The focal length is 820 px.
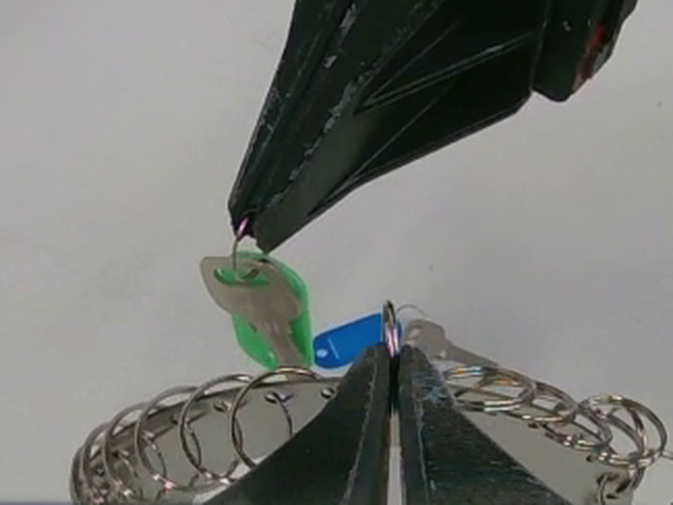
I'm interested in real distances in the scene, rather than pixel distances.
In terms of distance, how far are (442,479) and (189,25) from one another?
1.889 ft

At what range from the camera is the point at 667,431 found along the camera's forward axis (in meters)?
0.37

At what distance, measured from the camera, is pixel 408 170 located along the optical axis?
19.63 inches

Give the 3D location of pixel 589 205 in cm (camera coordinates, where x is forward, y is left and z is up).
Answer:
(47.3, -15.0, 2.8)

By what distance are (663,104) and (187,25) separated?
34.6cm

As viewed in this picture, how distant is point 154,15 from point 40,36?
8.3 cm

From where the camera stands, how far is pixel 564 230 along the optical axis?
18.11 inches

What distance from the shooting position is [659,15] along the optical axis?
59.7 centimetres

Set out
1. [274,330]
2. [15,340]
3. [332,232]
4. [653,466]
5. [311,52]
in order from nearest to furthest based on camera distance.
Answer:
[311,52], [274,330], [653,466], [15,340], [332,232]

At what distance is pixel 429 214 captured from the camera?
1.555 feet

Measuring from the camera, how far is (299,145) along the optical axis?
0.17m

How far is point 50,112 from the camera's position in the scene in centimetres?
55.3

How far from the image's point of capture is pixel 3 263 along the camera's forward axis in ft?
1.53

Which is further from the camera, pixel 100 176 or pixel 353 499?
pixel 100 176

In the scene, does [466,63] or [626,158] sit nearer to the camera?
[466,63]

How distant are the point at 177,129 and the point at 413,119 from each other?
36.4 cm

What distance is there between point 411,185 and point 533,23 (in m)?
0.31

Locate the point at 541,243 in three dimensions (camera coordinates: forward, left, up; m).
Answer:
(0.455, -0.117, 0.005)

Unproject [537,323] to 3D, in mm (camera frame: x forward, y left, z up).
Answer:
(419, -105, -37)

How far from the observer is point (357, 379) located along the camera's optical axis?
0.409 feet

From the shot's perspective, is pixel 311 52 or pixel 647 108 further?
pixel 647 108

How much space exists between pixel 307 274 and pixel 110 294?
0.11 meters

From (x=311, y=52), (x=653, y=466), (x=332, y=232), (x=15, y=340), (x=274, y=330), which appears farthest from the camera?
(x=332, y=232)
